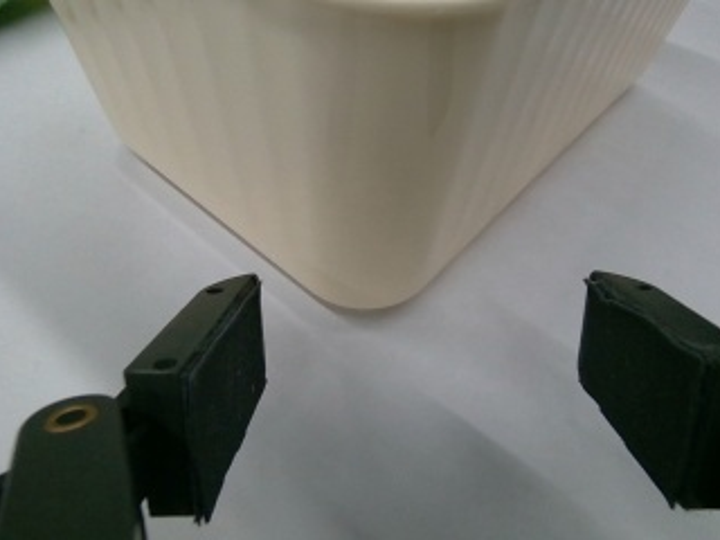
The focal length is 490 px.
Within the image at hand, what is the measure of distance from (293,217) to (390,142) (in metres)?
0.036

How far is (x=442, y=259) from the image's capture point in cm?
13.4

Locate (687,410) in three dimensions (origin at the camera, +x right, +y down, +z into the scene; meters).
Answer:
(0.046, 0.020, 0.067)

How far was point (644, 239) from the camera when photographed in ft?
0.567

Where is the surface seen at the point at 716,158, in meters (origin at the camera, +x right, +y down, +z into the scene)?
(0.159, -0.050, 0.210)

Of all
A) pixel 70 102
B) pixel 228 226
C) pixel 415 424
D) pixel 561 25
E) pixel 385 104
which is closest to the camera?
pixel 385 104

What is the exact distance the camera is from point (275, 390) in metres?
0.126

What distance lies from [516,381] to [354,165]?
79 millimetres

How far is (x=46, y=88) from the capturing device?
195 mm

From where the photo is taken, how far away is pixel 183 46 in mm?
100

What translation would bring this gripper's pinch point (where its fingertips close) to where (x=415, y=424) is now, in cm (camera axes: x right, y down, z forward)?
(0.0, 3.3, 1.2)

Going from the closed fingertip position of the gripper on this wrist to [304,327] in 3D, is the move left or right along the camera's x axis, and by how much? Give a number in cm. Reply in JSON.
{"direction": "left", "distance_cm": 2.9}

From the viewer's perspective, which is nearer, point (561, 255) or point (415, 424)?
point (415, 424)

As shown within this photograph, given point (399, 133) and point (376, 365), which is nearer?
point (399, 133)

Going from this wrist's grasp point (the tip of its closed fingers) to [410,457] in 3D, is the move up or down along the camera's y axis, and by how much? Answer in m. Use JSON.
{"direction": "down", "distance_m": 0.039}

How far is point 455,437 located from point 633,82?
0.197 meters

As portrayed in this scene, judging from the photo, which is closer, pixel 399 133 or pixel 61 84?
pixel 399 133

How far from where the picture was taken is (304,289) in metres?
0.146

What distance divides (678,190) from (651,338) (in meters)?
0.152

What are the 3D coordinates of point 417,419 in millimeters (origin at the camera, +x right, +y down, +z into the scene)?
(15, 38, 124)

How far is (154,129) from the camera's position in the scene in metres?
0.140

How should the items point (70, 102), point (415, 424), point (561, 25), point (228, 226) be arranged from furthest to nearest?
point (70, 102) > point (228, 226) > point (415, 424) > point (561, 25)

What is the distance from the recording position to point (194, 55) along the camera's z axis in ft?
0.325

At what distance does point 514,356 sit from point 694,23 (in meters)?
0.291

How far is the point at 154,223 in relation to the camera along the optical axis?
0.514ft

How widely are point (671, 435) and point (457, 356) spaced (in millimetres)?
69

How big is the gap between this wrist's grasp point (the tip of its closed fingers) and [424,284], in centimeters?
2.3
